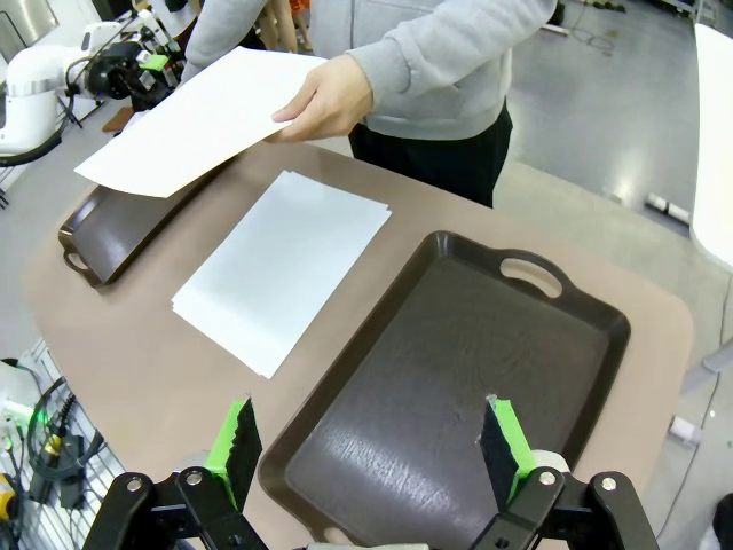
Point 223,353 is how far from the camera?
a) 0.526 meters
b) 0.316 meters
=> a)
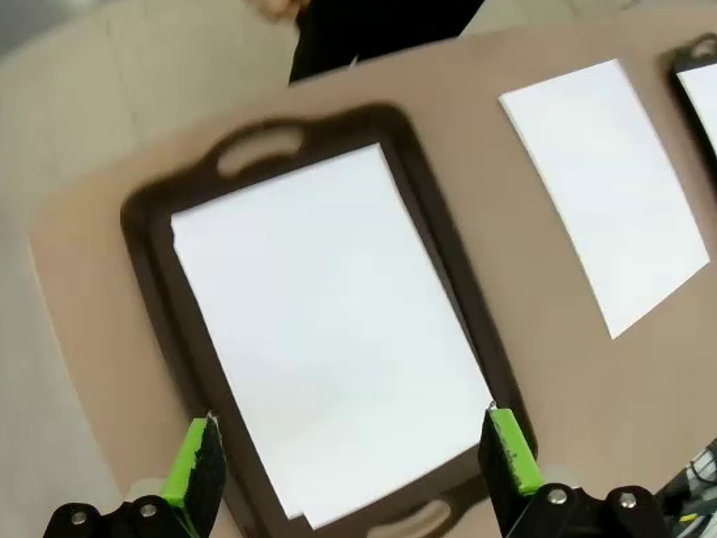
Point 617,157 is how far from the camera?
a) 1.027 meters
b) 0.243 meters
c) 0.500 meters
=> c)
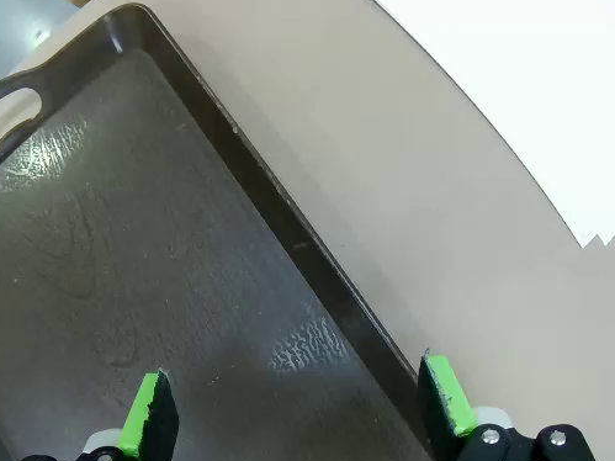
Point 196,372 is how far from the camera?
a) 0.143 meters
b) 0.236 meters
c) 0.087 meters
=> b)
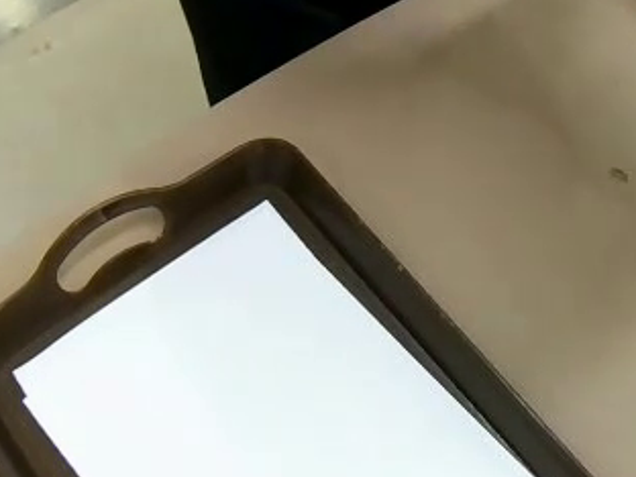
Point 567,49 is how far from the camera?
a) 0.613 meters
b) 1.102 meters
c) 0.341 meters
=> a)
